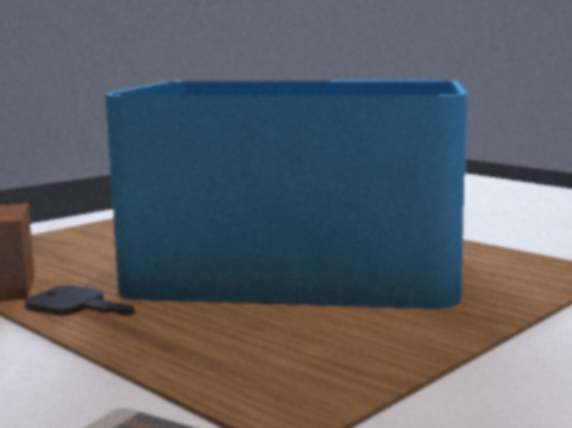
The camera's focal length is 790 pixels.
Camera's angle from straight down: 77°
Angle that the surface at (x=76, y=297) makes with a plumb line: 88°
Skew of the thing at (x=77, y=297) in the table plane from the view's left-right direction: 28°
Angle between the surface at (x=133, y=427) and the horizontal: 0°
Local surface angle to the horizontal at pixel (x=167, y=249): 90°
